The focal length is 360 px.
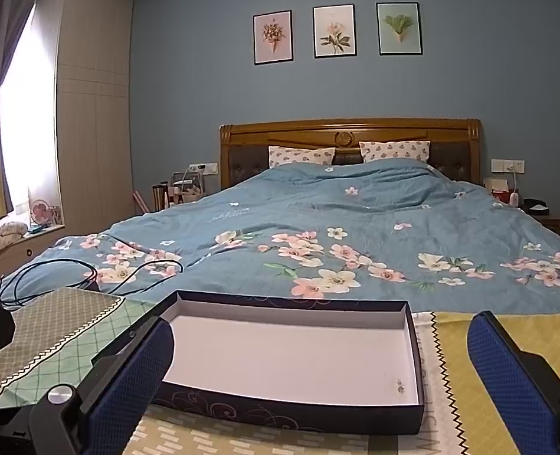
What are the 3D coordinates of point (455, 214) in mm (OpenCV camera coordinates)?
(685, -49, 1307)

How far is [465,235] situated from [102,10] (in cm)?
304.2

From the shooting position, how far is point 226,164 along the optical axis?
259.6 centimetres

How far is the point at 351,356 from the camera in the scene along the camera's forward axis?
35.5 centimetres

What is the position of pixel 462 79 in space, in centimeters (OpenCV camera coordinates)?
(120.1, -99.7, 206.0)

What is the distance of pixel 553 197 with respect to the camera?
2024 millimetres

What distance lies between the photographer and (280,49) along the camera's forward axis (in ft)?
7.828

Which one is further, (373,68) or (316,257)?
(373,68)

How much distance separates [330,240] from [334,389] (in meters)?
0.710

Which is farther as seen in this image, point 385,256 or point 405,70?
point 405,70

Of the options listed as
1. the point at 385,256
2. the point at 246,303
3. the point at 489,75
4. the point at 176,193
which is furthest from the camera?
the point at 176,193

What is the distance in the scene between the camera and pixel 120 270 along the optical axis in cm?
93.7

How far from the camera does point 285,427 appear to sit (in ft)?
0.848

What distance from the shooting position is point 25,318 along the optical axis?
0.434 metres

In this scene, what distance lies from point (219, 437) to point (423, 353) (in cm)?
22.3

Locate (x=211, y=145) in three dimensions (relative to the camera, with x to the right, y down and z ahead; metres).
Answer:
(-0.533, -0.625, 2.713)

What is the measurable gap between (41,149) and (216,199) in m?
1.589

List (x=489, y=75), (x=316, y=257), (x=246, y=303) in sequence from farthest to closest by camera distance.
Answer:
(x=489, y=75), (x=316, y=257), (x=246, y=303)

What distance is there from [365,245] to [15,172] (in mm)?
2530

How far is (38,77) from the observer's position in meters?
2.112

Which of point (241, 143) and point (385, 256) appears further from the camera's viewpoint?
point (241, 143)

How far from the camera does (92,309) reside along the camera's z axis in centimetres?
47.9

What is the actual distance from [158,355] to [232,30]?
111.63 inches
